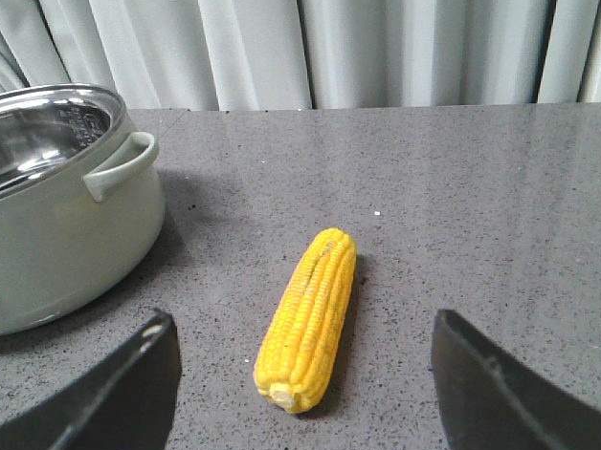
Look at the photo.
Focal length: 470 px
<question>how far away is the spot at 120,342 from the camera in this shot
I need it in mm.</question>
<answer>About 385mm.</answer>
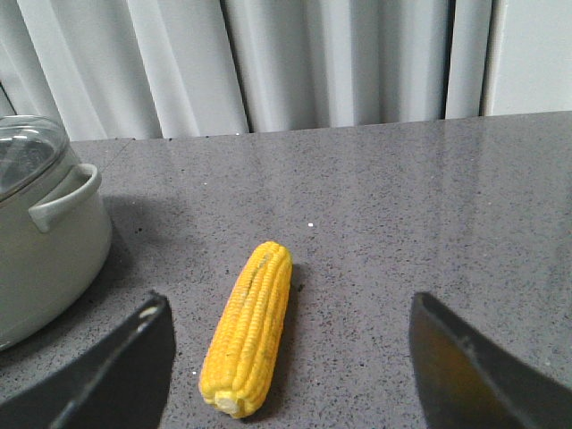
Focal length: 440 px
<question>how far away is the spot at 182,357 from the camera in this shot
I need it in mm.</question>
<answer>About 363mm.</answer>
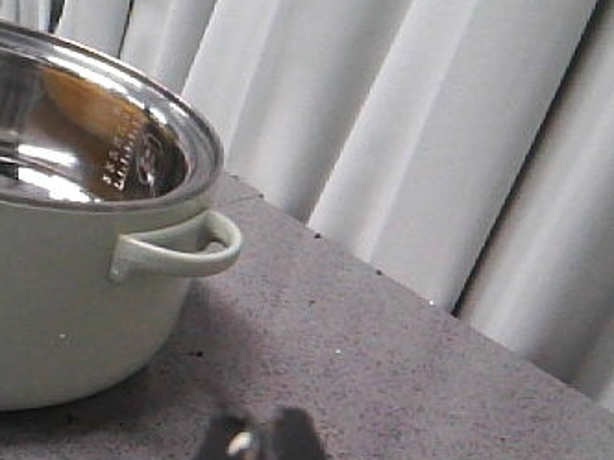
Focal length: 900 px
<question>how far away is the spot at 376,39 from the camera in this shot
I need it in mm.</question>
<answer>About 780mm.</answer>
